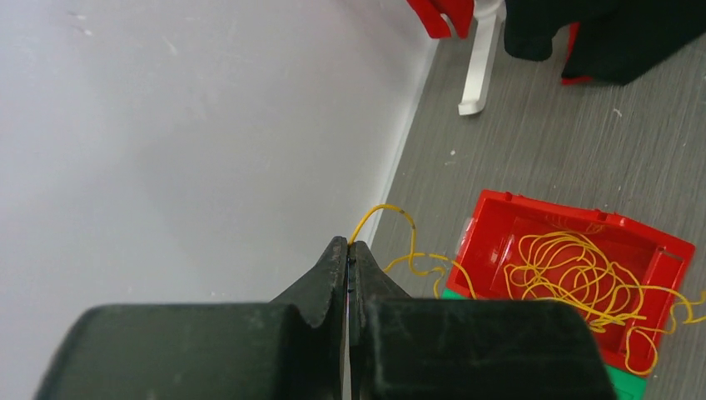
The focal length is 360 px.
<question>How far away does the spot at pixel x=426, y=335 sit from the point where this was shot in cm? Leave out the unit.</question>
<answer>3.3</answer>
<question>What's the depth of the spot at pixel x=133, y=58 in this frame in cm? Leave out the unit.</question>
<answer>40.0</answer>
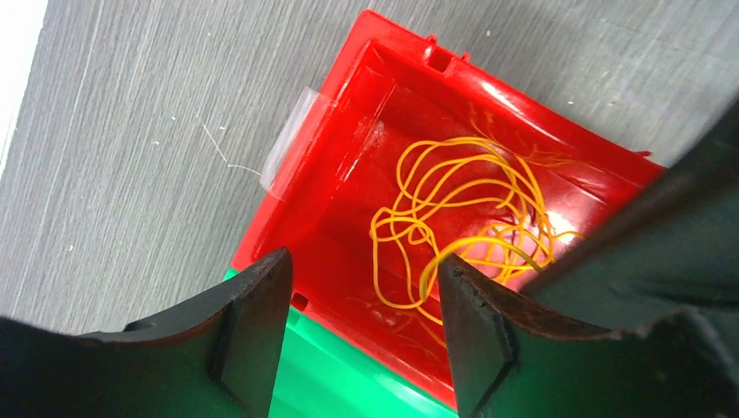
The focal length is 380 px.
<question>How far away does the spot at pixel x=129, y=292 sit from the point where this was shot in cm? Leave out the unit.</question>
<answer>27.2</answer>
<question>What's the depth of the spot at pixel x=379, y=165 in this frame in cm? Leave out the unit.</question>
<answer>22.1</answer>
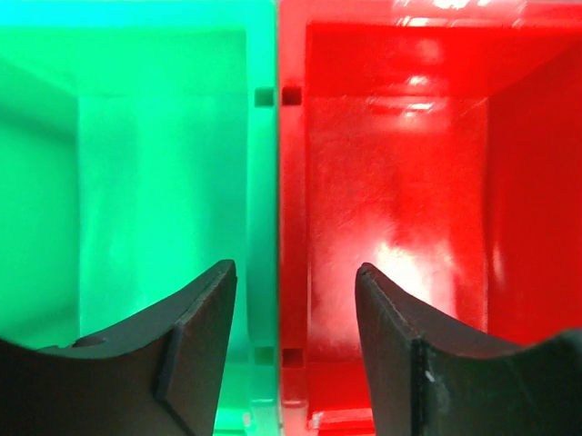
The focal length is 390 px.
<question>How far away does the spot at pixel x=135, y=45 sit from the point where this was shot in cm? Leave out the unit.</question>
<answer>15.3</answer>
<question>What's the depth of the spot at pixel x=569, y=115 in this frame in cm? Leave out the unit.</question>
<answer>15.0</answer>
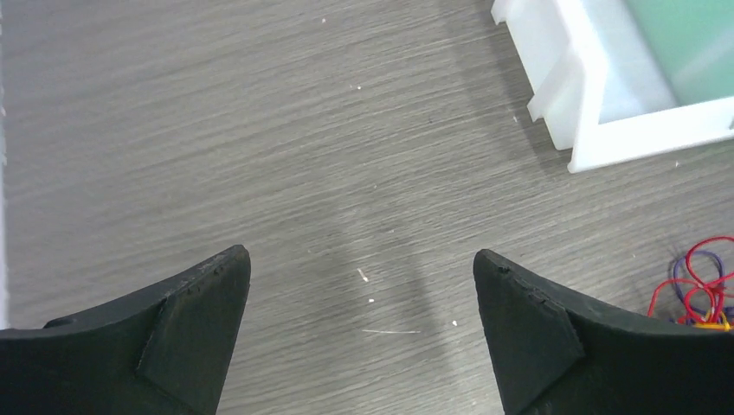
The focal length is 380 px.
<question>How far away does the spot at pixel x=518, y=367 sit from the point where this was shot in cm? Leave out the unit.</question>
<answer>10.6</answer>
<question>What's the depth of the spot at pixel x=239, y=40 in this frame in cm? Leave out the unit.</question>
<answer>31.1</answer>
